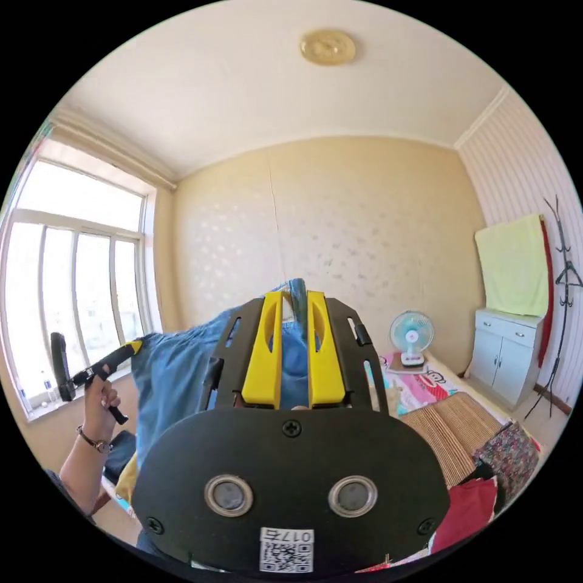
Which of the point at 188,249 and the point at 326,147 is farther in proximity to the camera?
the point at 188,249

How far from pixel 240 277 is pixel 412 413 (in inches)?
70.65

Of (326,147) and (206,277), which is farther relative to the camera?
(206,277)

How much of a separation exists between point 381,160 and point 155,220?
2.59 meters

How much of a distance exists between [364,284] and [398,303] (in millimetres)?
367

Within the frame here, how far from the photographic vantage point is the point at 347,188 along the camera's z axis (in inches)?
52.04

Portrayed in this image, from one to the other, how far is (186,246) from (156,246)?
371mm

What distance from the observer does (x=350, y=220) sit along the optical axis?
1.36 meters

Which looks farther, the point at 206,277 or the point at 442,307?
the point at 206,277

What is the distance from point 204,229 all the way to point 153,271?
770 mm

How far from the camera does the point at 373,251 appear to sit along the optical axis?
4.450 ft

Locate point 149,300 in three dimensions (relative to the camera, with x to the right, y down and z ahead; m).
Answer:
(-1.662, 0.024, 1.581)

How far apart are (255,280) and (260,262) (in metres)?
0.19

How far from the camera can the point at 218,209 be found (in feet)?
5.38

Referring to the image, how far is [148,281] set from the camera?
1.57 meters

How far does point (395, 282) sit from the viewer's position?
1342 millimetres

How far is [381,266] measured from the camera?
1357 mm

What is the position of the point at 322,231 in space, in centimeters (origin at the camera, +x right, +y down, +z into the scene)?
(26.8, -59.1, 143.5)

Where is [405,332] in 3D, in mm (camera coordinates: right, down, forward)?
(837, 252, 1079)

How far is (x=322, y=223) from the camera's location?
4.664 feet

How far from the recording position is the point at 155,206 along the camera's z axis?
149.8cm
